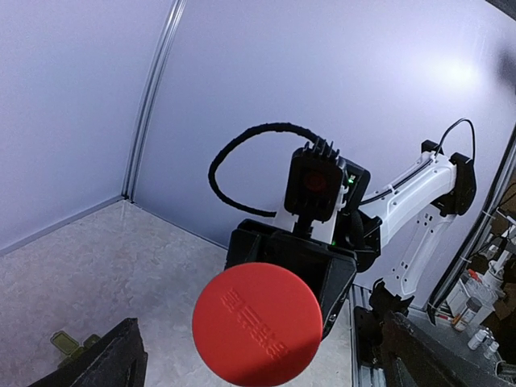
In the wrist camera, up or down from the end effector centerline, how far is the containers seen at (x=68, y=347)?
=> Down: 9.4in
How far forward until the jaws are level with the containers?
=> About 4.5in
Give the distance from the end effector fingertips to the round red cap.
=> About 0.3in
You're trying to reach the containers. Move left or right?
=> Left
